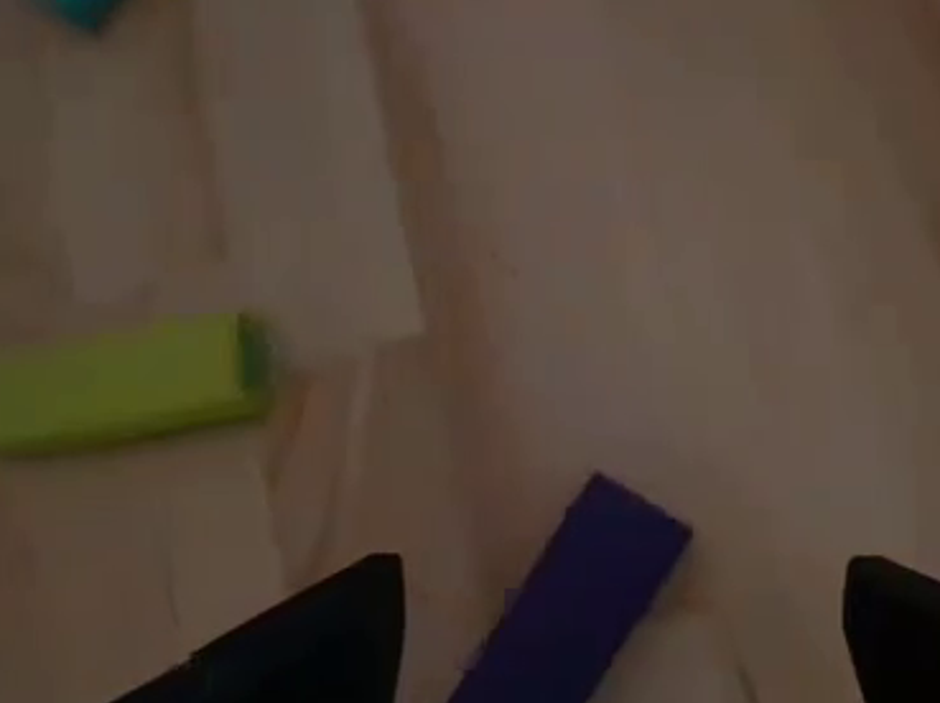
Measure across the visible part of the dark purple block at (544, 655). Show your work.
True size ≈ 2.4 cm
Opposite edges: (495, 625), (597, 689)
Apparent size = √((597 − 495)² + (689 − 625)²) = 120 px
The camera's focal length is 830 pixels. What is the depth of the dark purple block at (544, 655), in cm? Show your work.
Distance = focal length × true size / apparent size = 830 × 2.4 / 120 = 16.6 cm
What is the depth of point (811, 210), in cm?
19.1
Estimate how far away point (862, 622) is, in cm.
10.2
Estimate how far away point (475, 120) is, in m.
0.208
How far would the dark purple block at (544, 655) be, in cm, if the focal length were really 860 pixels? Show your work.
Distance = focal length × true size / apparent size = 860 × 2.4 / 120 = 17.2 cm
